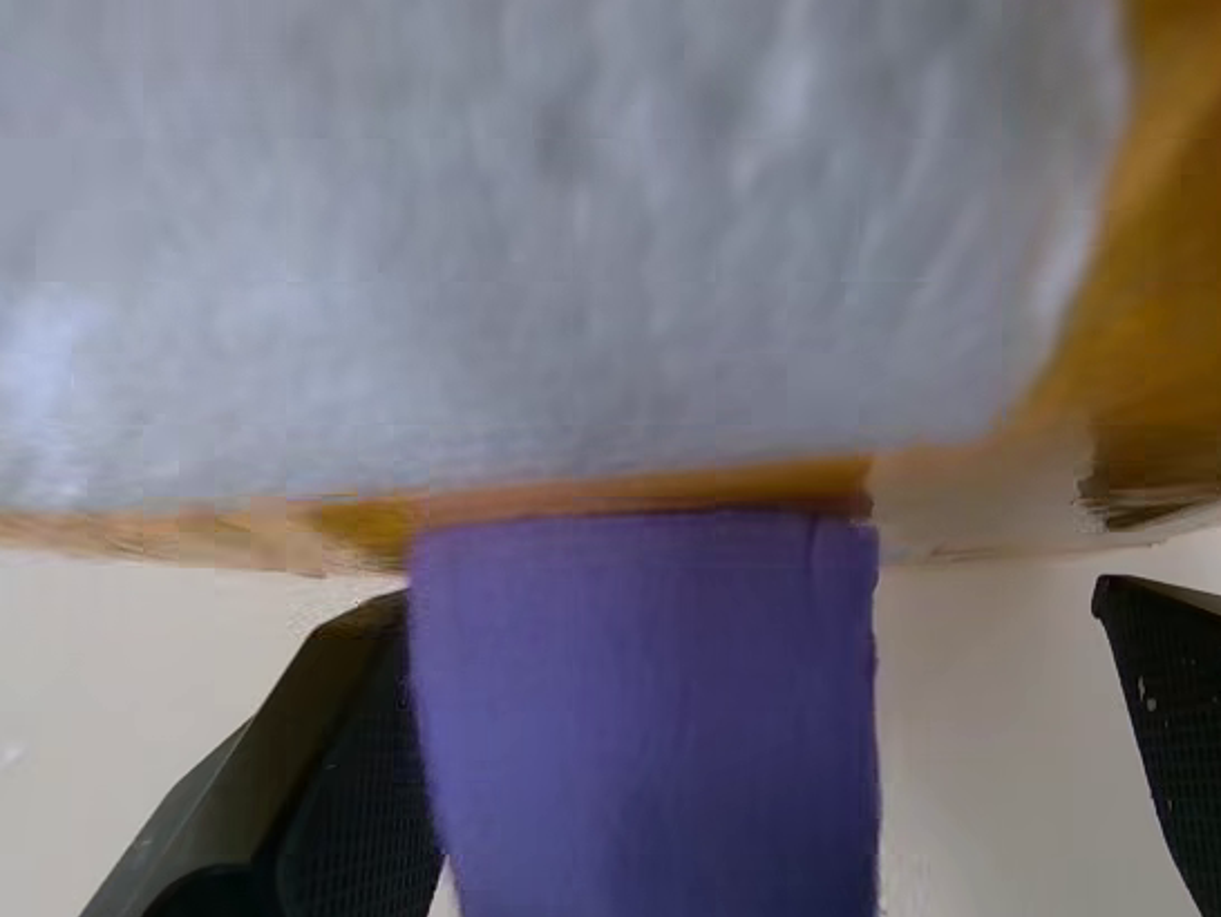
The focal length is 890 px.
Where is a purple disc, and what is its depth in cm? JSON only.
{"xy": [651, 779], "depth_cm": 6.0}
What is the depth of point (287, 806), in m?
0.061
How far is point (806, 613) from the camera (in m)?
0.060
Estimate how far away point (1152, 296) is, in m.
0.041
